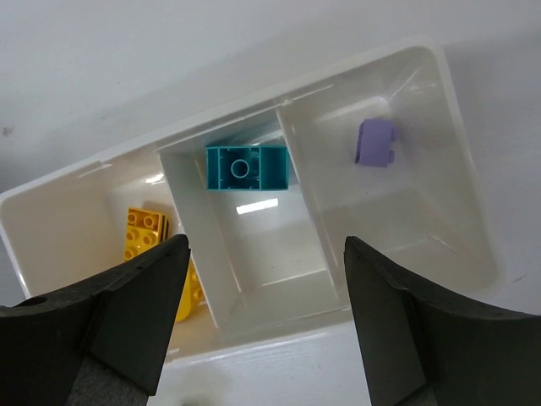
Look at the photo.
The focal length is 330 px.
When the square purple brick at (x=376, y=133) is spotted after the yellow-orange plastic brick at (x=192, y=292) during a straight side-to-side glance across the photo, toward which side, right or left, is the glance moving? Right.
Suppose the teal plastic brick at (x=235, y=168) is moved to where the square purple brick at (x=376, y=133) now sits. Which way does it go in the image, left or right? Right.
